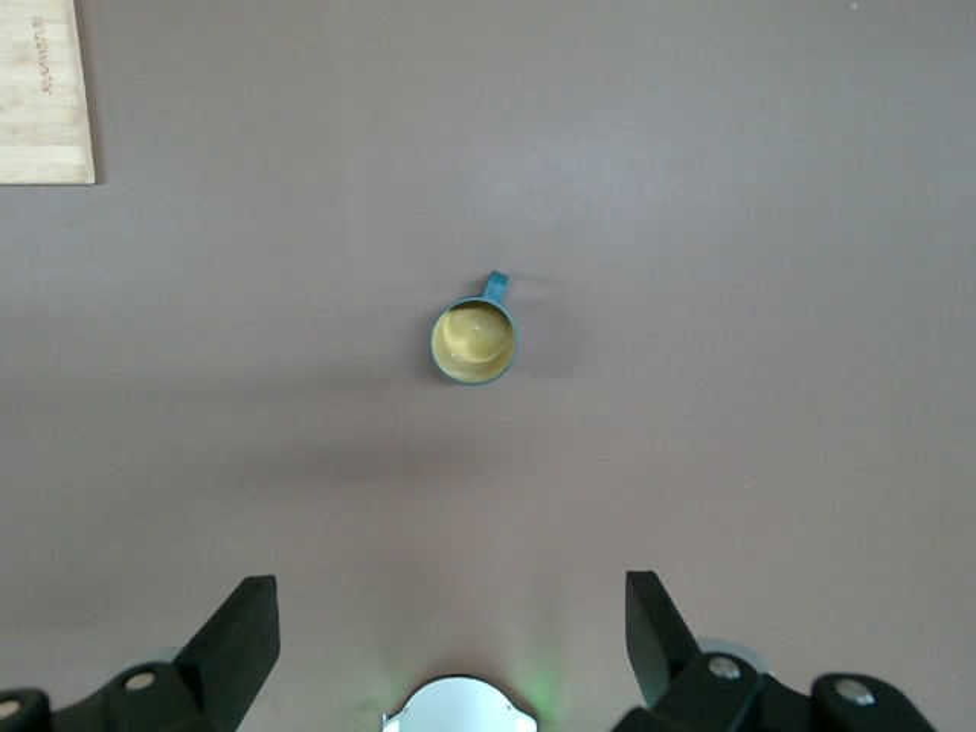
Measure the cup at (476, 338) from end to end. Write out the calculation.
Physical size ≈ 9.0 cm
Edges: (440, 366), (509, 314)
Apparent size = √((509 - 440)² + (366 - 314)²) = 86 px
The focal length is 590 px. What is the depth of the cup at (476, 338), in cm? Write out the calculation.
Distance = focal length · physical size / apparent size = 590 · 9.0 / 86 = 61.7 cm
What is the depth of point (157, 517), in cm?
68.2
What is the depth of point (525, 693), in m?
0.71
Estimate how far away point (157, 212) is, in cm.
61.8
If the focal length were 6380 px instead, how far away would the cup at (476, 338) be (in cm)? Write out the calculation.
Distance = focal length · physical size / apparent size = 6380 · 9.0 / 86 = 667.7 cm
